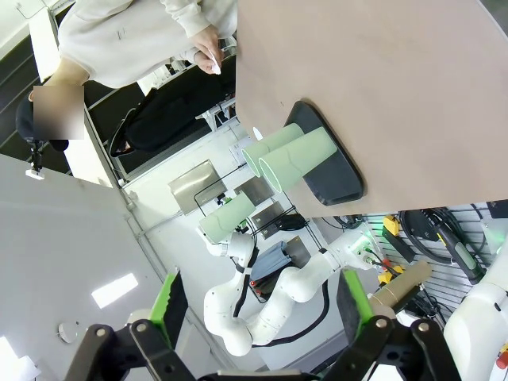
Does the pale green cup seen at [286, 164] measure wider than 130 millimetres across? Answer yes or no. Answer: No.
